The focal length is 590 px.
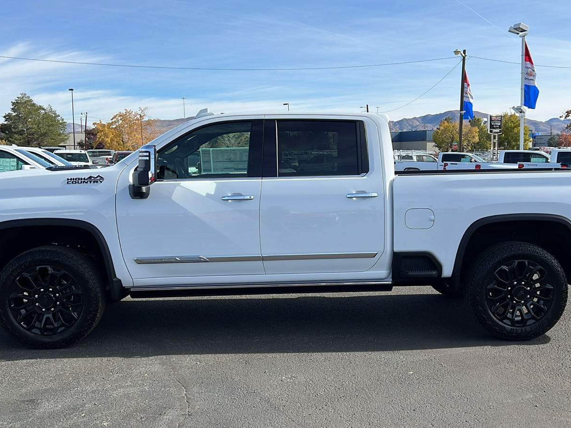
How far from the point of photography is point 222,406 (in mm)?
3761

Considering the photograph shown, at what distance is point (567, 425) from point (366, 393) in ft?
4.04

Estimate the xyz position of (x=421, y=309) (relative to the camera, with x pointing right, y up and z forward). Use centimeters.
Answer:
(141, -99, 603)

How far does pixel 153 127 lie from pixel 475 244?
74962 mm

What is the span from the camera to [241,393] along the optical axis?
3.96 metres

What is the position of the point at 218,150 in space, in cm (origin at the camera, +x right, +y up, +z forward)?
(-56, 53, 491)

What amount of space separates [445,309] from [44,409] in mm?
3902

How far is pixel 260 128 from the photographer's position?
4.94 metres

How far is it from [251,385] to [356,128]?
7.44ft

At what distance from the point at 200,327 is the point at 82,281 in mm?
1241

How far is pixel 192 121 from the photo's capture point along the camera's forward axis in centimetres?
491

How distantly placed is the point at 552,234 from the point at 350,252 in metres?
1.87

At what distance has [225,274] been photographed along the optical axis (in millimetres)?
4830

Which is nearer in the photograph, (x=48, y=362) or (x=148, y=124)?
(x=48, y=362)

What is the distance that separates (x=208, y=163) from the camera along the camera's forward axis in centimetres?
487

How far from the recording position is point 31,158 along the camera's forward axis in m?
11.7

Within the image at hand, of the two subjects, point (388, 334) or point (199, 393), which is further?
point (388, 334)

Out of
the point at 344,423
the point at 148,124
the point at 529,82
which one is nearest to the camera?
the point at 344,423

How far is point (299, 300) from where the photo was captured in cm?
649

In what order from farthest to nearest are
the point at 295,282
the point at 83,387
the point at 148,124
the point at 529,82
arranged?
the point at 148,124
the point at 529,82
the point at 295,282
the point at 83,387

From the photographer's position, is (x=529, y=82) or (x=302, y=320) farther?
(x=529, y=82)

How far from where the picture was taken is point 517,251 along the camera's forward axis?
4789 mm

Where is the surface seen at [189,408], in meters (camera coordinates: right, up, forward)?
(-0.61, -1.24, 3.74)
